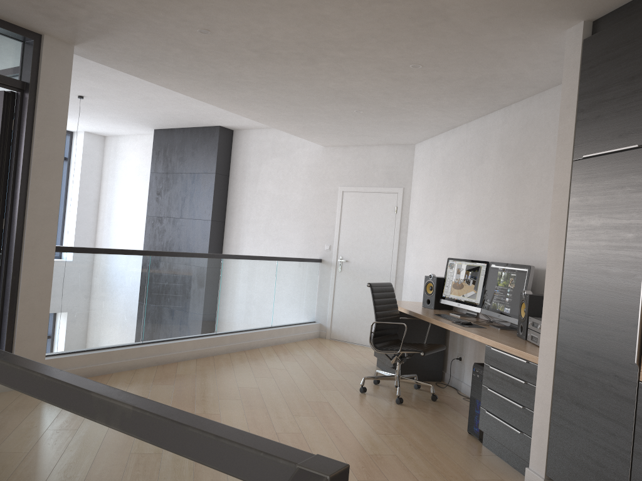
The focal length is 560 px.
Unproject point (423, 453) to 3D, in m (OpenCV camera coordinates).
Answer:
(0.67, 1.39, 3.62)

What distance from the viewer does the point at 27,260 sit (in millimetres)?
4220

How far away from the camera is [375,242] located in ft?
24.3

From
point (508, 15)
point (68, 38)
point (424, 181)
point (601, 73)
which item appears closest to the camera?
point (601, 73)

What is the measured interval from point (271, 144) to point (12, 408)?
7516 mm

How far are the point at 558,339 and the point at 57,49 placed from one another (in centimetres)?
411

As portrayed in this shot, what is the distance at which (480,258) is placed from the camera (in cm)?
527

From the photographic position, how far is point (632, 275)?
264 centimetres

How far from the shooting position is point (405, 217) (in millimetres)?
7195

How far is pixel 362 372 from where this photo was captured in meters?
5.85

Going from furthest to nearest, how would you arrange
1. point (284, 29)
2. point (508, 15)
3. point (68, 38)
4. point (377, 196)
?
1. point (377, 196)
2. point (68, 38)
3. point (284, 29)
4. point (508, 15)

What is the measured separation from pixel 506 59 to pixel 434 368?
317 cm

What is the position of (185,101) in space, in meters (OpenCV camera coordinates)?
(-1.75, -1.81, 7.20)

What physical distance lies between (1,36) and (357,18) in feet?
8.75

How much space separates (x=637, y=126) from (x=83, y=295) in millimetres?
4231

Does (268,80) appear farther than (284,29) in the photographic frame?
Yes

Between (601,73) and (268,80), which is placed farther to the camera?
(268,80)

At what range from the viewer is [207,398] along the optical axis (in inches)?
174

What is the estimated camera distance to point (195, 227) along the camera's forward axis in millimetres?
8768

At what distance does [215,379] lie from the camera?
5012mm

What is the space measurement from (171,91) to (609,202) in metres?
5.39

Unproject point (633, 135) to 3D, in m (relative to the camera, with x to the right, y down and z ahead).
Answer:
(1.52, -0.51, 2.71)

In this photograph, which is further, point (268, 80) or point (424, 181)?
point (424, 181)
